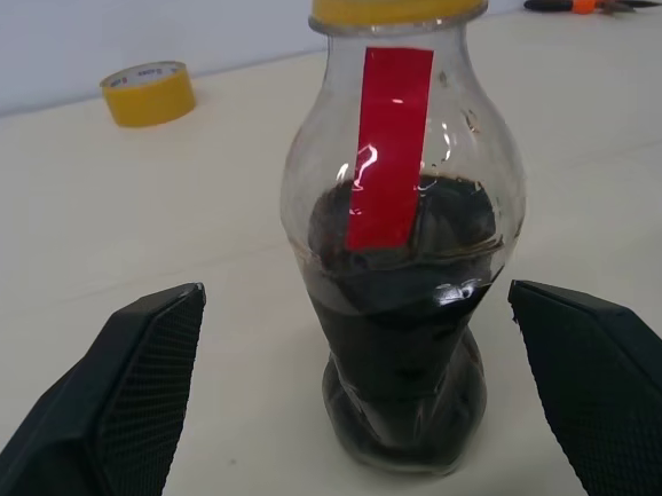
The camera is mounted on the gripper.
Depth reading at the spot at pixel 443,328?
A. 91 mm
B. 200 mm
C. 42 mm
A. 91 mm
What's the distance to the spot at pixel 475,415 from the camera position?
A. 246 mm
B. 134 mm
B. 134 mm
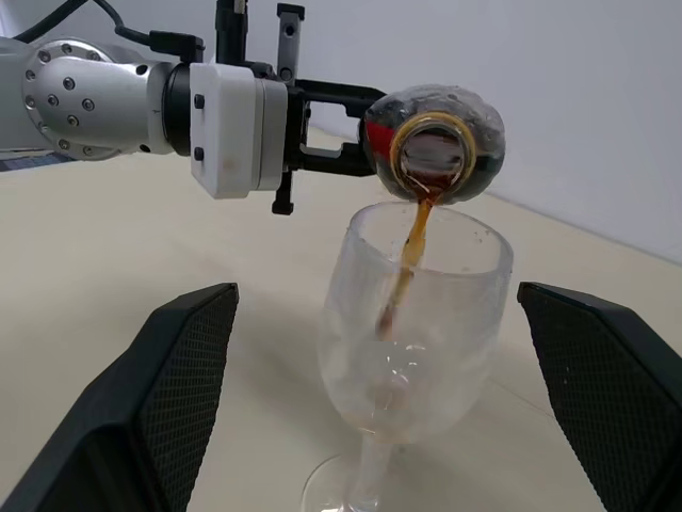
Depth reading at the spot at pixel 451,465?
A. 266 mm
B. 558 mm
A. 266 mm
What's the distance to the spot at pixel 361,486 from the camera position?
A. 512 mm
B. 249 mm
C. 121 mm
B. 249 mm
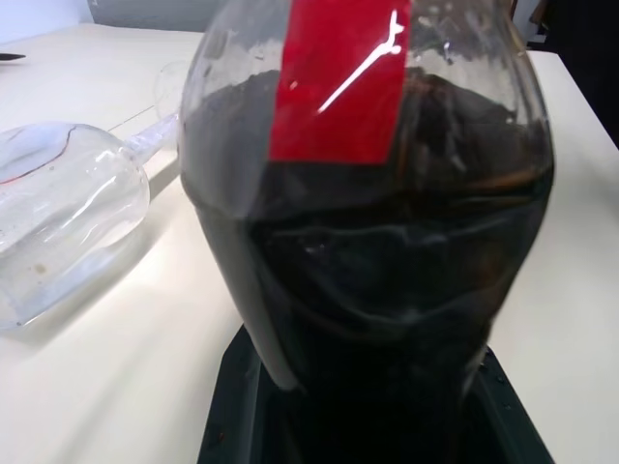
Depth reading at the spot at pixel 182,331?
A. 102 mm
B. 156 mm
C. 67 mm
B. 156 mm
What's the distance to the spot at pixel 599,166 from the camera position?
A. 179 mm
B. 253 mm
B. 253 mm
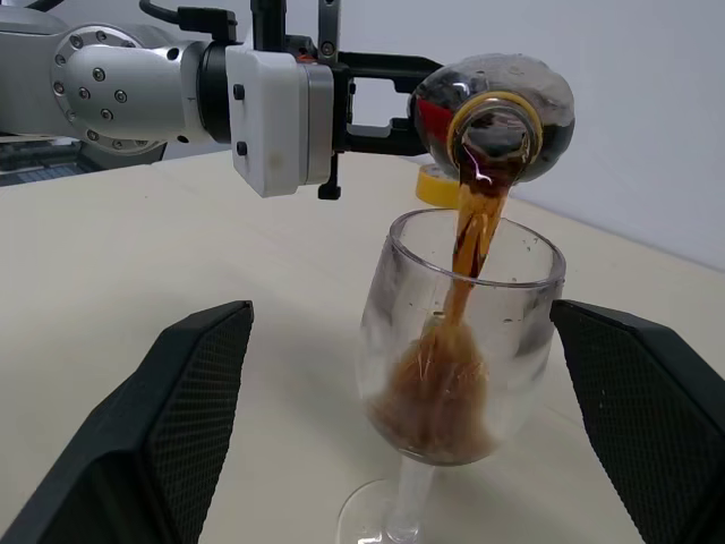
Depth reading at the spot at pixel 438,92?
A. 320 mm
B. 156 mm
B. 156 mm
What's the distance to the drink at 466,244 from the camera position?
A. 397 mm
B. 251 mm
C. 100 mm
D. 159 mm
D. 159 mm
